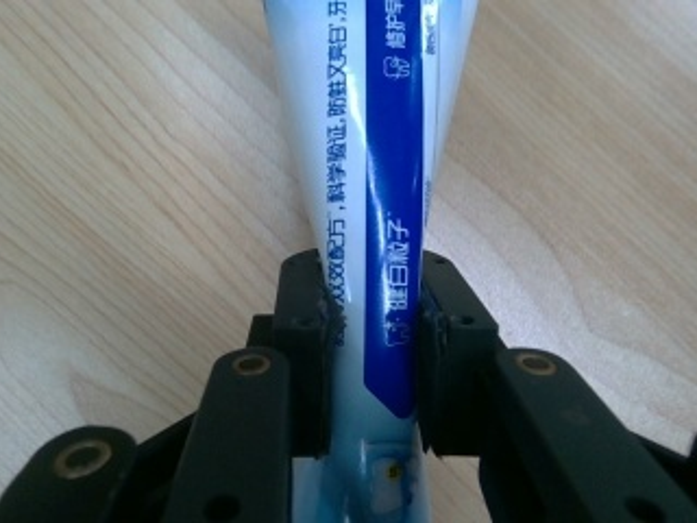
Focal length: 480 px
- Find the distance between point x=173, y=147 and the camera. A rough figure will do.
- It's 16 centimetres away.
- Find the distance between point x=367, y=175 and the camera. A rough figure will do.
- It's 8 centimetres away.
- Find the distance between point x=306, y=157 and the camera. A rough figure will do.
- It's 9 centimetres away.
- Find the distance between point x=465, y=134 and the camera. A rough figure will do.
- It's 16 centimetres away.
- Find the distance between point x=685, y=399 and the camera. A rough figure will do.
- It's 15 centimetres away.
